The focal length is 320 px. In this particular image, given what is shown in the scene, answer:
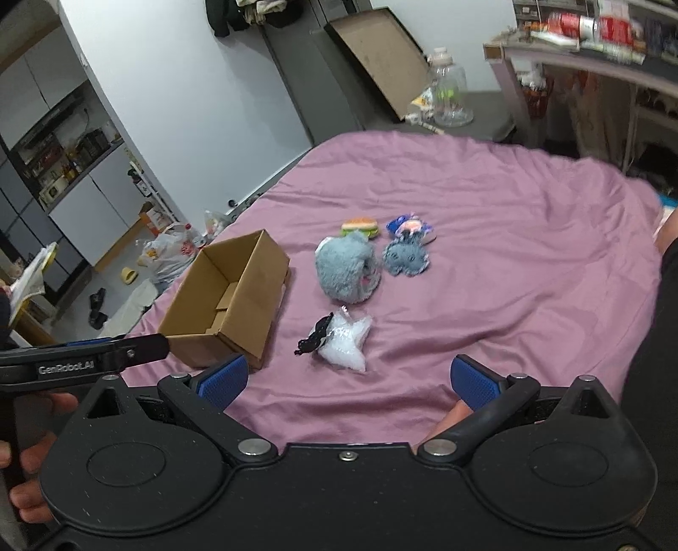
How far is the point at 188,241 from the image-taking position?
1.585m

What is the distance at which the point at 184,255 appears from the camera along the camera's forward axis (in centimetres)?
154.0

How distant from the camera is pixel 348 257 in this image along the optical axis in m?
0.404

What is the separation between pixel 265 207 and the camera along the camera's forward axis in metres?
0.736

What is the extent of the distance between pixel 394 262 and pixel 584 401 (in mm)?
376

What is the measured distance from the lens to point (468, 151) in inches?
23.14

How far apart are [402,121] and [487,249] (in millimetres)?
664

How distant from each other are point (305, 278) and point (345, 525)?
0.483 meters

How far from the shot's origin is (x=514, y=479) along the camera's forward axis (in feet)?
0.140

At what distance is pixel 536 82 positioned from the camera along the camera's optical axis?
697 mm

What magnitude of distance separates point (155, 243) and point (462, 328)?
158.5 centimetres

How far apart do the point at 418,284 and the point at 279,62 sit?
1.696 m

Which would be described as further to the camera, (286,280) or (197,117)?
(197,117)

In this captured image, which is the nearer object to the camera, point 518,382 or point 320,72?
point 518,382

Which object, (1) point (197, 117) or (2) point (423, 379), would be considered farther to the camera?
(1) point (197, 117)

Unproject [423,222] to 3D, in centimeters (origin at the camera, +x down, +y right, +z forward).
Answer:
(-8.8, 11.5, 47.3)

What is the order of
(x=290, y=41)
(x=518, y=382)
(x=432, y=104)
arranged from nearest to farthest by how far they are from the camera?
1. (x=518, y=382)
2. (x=432, y=104)
3. (x=290, y=41)

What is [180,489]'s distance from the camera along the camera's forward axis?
3.9cm

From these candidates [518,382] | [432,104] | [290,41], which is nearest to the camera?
[518,382]

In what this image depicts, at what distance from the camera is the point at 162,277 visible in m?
1.517

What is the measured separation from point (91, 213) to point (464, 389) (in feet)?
9.339

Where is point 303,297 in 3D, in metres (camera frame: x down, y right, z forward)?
(0.028, -0.070, 0.485)

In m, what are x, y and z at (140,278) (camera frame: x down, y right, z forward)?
(-0.007, -1.329, 1.708)
